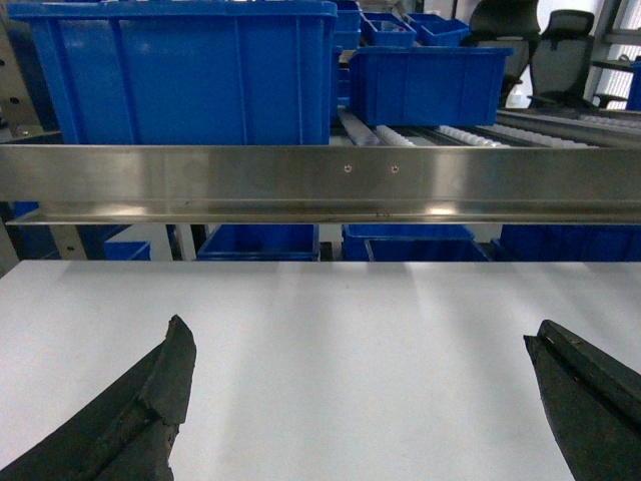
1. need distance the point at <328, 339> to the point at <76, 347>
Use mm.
Approximately 282 millimeters.
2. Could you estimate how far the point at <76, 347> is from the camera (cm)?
Approximately 44.8 centimeters.
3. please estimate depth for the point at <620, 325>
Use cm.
Approximately 49.0 centimeters.
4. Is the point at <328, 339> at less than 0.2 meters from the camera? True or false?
False.
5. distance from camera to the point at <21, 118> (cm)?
Approximately 58.5 centimeters.
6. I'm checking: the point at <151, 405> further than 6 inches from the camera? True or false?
False.
